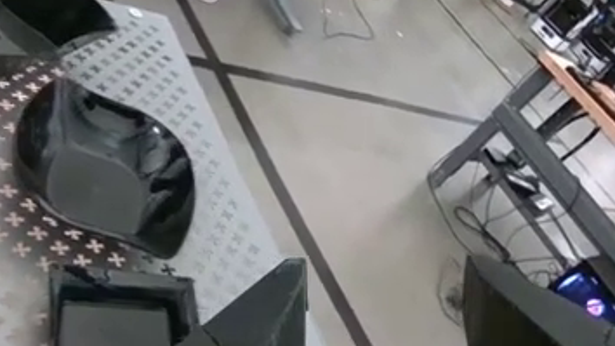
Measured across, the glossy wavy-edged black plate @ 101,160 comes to 0.087m.
